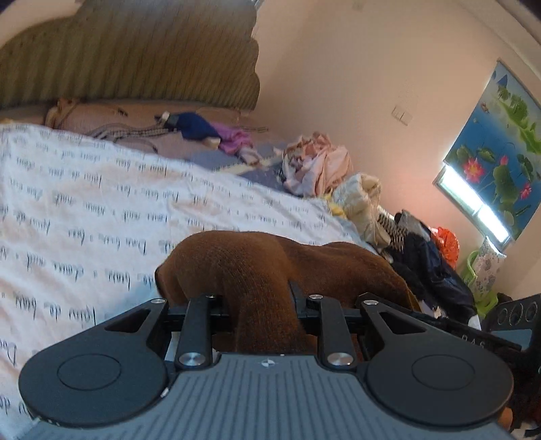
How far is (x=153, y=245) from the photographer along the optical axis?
0.38 m

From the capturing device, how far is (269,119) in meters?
2.19

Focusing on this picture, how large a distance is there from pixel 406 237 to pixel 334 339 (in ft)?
3.72

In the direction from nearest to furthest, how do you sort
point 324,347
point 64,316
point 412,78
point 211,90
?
point 324,347 < point 64,316 < point 211,90 < point 412,78

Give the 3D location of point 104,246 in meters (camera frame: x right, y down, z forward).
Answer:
(-0.242, 0.029, 0.323)

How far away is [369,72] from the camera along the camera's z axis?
1740mm

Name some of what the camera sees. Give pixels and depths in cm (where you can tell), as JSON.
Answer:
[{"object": "small brown knitted garment", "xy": [257, 271]}, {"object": "green padded headboard", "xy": [135, 54], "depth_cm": 78.2}]

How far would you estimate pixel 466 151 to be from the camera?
1606 mm

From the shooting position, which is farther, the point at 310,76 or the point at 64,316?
the point at 310,76

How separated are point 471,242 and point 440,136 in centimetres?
106.4

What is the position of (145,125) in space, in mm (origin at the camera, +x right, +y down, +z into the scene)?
(-455, -383, 825)

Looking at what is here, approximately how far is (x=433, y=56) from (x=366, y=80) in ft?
2.37

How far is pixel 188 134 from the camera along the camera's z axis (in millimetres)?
920

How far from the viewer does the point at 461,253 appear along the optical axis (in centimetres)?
191.7

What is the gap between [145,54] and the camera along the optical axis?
2.705ft

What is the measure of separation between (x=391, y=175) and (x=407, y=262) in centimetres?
127.7

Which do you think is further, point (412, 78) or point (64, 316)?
point (412, 78)

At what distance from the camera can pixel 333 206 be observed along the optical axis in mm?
850
